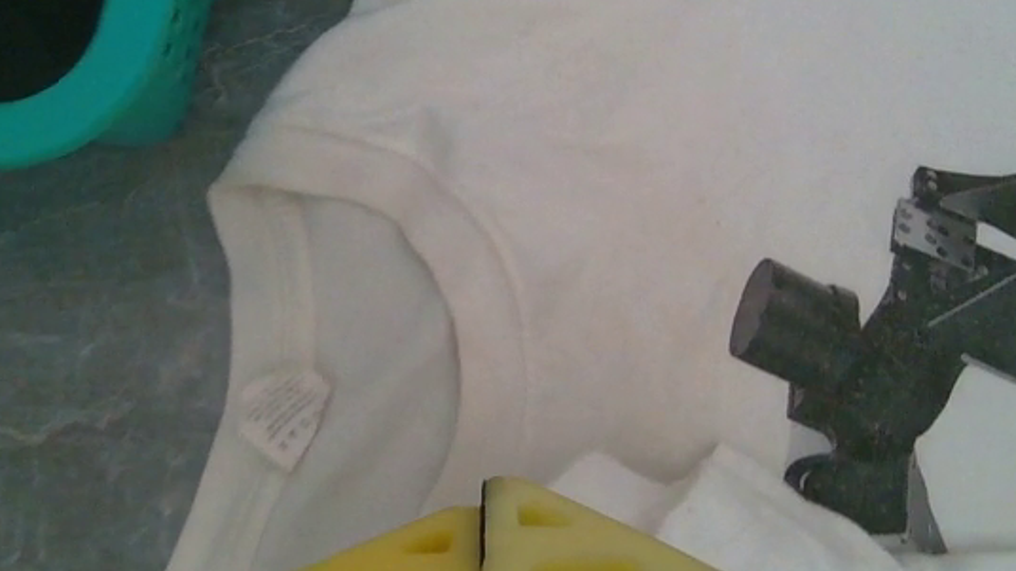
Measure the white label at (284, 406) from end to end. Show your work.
Actual span ≈ 3.0 cm
Endpoints: (257, 447), (308, 370)
Apparent span = √((308 - 257)² + (447 - 370)²) = 92 px
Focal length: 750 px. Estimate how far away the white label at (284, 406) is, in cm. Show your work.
Distance from the camera = focal length × actual span / apparent span = 750 × 3.0 / 92 = 24.5 cm
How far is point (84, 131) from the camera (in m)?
0.160
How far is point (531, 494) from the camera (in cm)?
8.1
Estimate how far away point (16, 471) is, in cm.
24.5
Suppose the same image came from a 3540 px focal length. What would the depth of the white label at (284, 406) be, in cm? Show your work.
Distance from the camera = focal length × actual span / apparent span = 3540 × 3.0 / 92 = 115.4 cm
